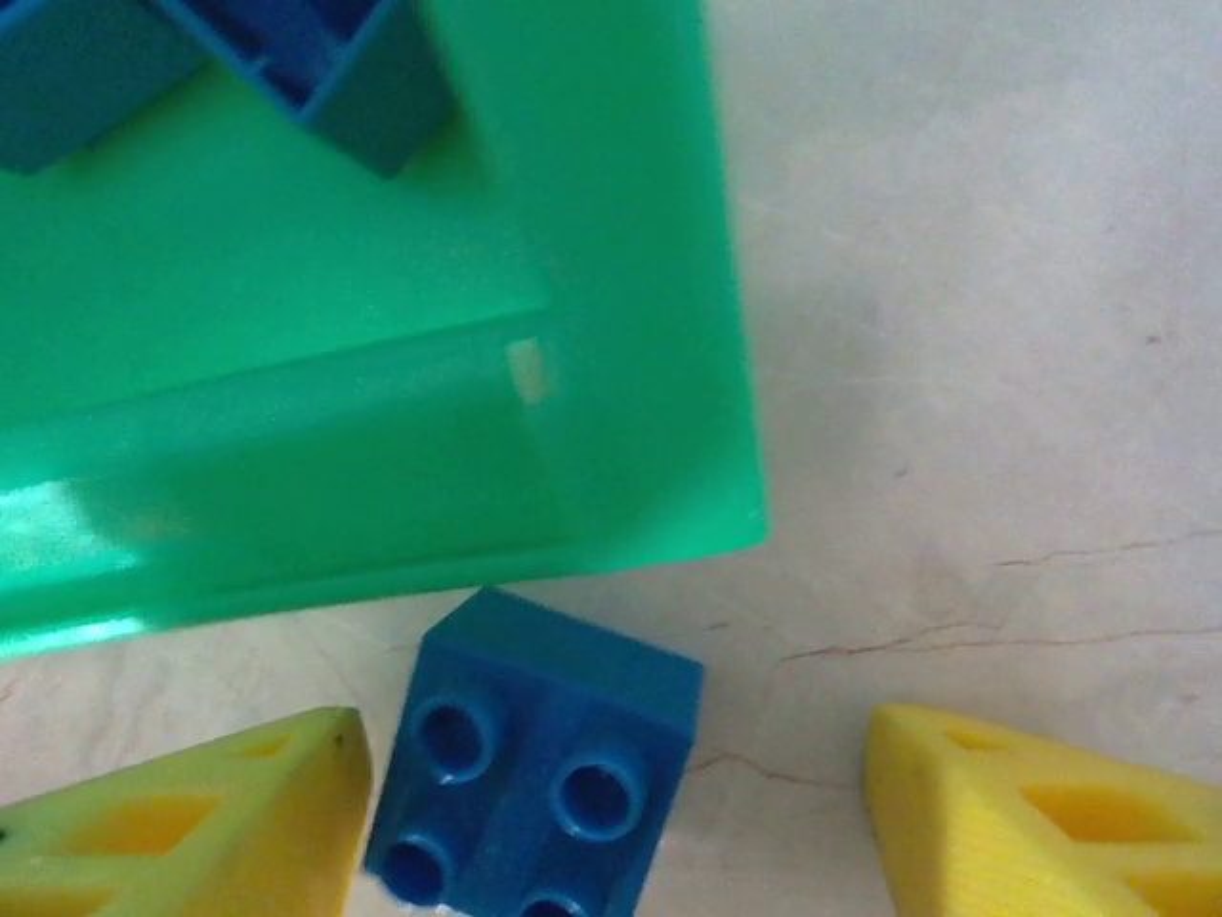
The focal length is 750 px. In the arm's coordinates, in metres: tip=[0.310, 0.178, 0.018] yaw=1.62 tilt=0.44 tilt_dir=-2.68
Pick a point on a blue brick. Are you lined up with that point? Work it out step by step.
Blue brick: pixel (535, 774)
Spot straight below the gripper: (614, 744)
Error right in the image ≈ -0.007 m
Error up in the image ≈ 0.002 m
Image right, in the arm's axes = (cos(yaw), sin(yaw)) = (cos(1.62), sin(1.62)) = (-0.049, 0.999)
Image up, in the arm's axes = (-sin(yaw), cos(yaw)) = (-0.999, -0.049)
Move = error right × image right + error up × image up = -0.007 × (-0.049, 0.999) + 0.002 × (-0.999, -0.049) = (-0.002, -0.007) m
New position = tip + move = (0.310, 0.178) + (-0.002, -0.007) = (0.308, 0.171) m
Distance to move = √((-0.002)² + (-0.007)²) = 0.007 m
Lined up (within 0.02 m)? 0.007 < 0.02, so yes
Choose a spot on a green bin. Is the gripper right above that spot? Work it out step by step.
Green bin: pixel (363, 287)
Spot straight below the gripper: (614, 744)
Error right in the image ≈ -0.032 m
Error up in the image ≈ 0.058 m
Image right, in the arm's axes = (cos(yaw), sin(yaw)) = (cos(1.62), sin(1.62)) = (-0.049, 0.999)
Image up, in the arm's axes = (-sin(yaw), cos(yaw)) = (-0.999, -0.049)
Move = error right × image right + error up × image up = -0.032 × (-0.049, 0.999) + 0.058 × (-0.999, -0.049) = (-0.056, -0.035) m
New position = tip + move = (0.310, 0.178) + (-0.056, -0.035) = (0.254, 0.143) m
Distance to move = √((-0.056)² + (-0.035)²) = 0.066 m
Lined up (within 0.02 m)? 0.066 ≥ 0.02, so no
